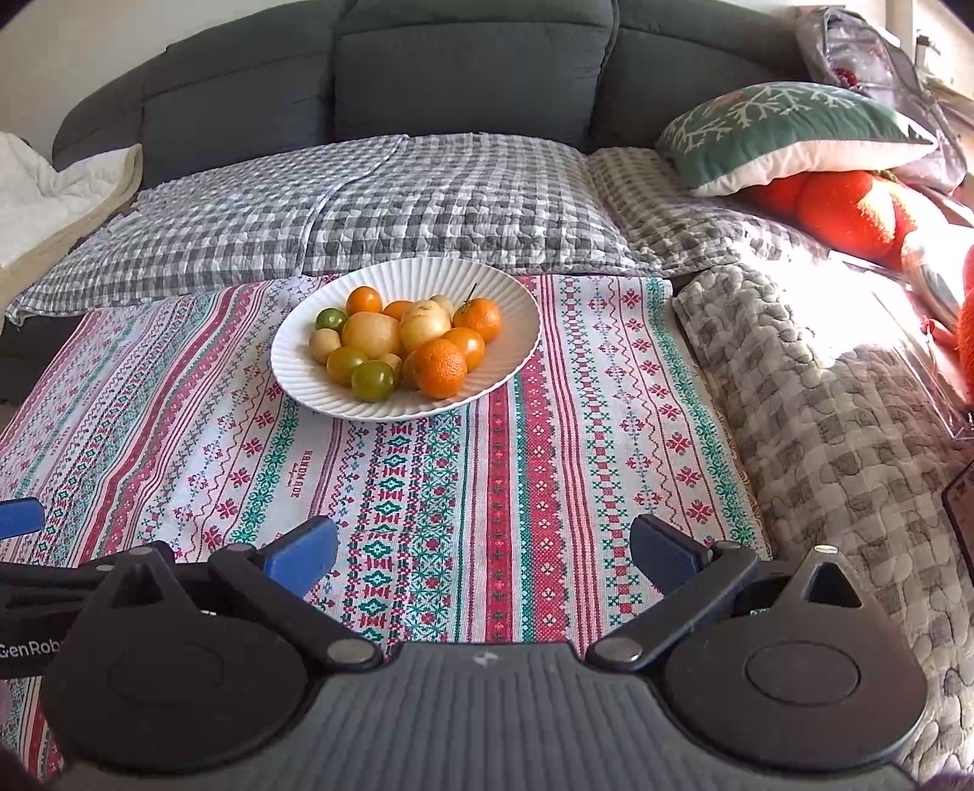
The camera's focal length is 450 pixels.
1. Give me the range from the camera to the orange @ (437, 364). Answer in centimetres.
28.0 centimetres
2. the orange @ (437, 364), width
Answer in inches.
1.3 inches
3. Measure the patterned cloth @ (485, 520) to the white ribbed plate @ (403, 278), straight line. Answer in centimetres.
24.9 centimetres
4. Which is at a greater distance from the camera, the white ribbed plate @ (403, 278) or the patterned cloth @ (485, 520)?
the white ribbed plate
